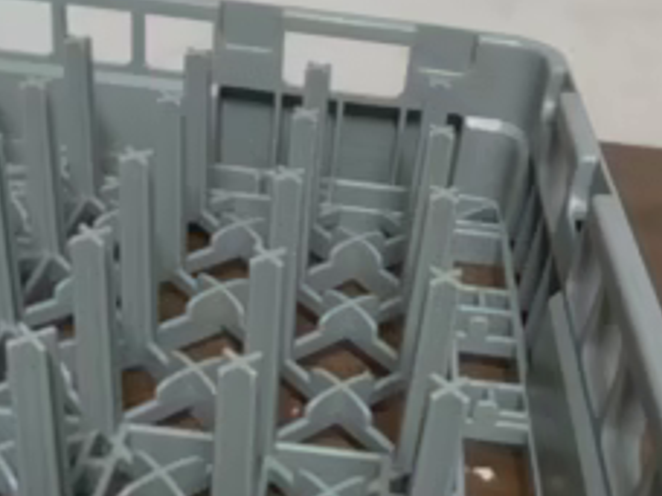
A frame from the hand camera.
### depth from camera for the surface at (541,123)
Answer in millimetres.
Roughly 428 millimetres from the viewpoint.

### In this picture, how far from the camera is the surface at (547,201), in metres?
0.381 metres or so.

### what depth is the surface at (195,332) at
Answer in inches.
The surface at (195,332) sits about 15.0 inches away.

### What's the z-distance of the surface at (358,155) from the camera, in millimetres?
Approximately 486 millimetres.

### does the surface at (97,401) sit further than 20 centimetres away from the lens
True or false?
true

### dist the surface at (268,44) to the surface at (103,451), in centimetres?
It comes to 22.7 centimetres.

